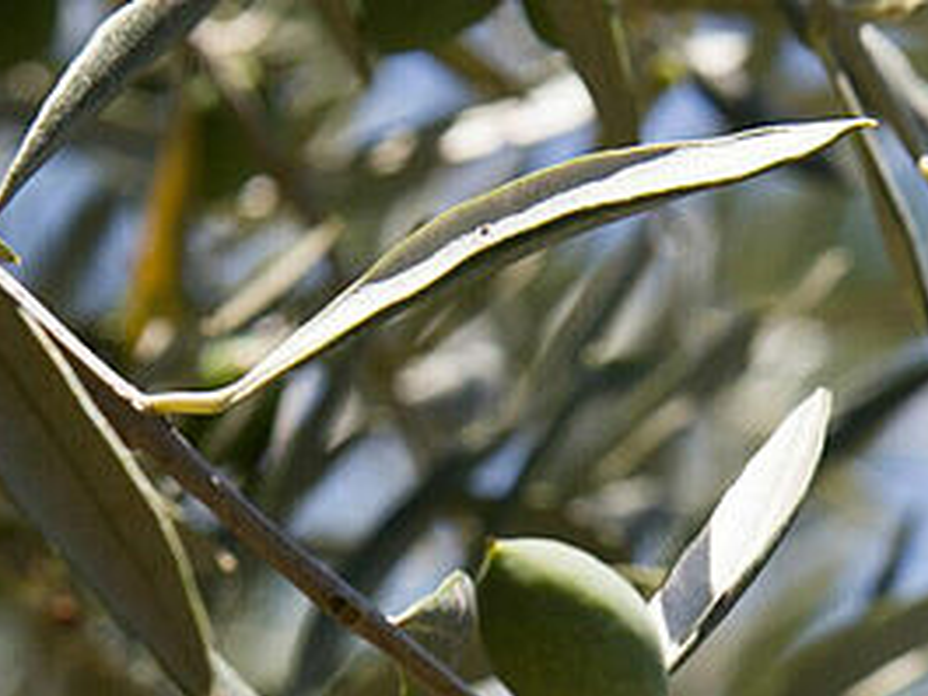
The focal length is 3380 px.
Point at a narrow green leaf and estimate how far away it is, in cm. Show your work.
Pixel: (523, 232)
Edge pixels: (152, 400), (859, 120)
Span in the image = √((859 - 152)² + (400 - 120)²) = 760 px
Real span ≈ 6.0 cm
Distance = focal length × real span / span in the image = 3380 × 6.0 / 760 = 26.7 cm
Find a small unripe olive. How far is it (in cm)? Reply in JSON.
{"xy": [569, 634], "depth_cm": 27.0}
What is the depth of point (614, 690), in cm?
27.1
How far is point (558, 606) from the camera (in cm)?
26.9
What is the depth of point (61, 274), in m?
0.471
